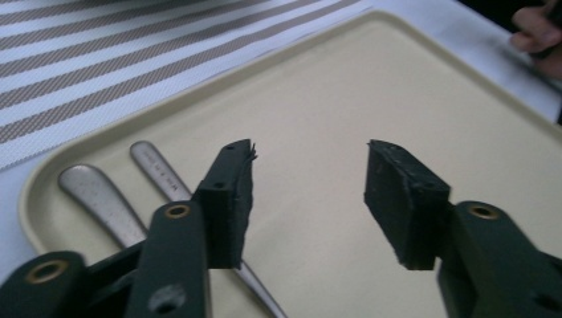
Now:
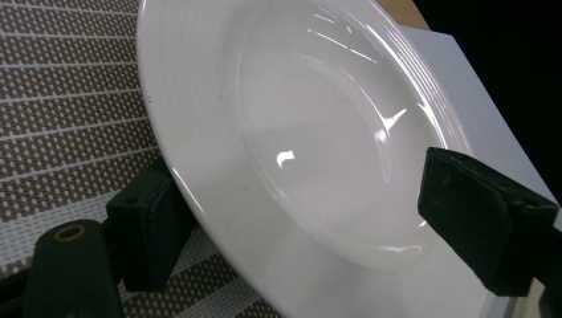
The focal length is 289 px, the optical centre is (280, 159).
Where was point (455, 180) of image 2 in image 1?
on the gripper
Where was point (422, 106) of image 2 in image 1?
out of view
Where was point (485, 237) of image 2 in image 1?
on the gripper
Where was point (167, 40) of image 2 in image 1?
out of view
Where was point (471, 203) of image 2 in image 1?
on the gripper
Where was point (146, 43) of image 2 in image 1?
out of view
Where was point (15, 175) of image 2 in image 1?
out of view
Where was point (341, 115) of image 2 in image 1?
out of view
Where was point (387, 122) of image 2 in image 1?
out of view
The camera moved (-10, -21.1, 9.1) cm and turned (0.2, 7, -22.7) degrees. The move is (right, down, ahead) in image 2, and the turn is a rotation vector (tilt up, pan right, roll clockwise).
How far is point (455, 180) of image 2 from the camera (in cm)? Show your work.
Same point in image 1: it moves with the camera, so can't triangulate
Depth ≈ 8.2 cm
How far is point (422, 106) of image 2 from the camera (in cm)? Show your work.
Same point in image 1: out of view, so can't triangulate
Depth ≈ 20.2 cm
